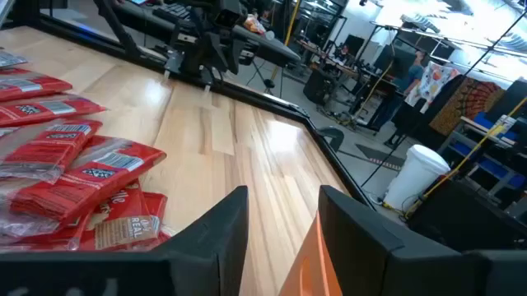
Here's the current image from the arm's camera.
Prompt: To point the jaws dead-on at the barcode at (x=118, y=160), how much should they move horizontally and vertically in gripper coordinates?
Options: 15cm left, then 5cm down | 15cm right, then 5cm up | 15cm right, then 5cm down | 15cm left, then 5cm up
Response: 15cm left, then 5cm down

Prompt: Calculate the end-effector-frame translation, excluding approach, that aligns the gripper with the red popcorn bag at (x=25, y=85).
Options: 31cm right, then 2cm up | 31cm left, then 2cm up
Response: 31cm left, then 2cm up

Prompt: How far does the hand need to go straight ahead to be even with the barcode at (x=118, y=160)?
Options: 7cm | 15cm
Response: 15cm

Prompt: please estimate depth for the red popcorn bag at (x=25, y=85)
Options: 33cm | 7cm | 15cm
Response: 33cm

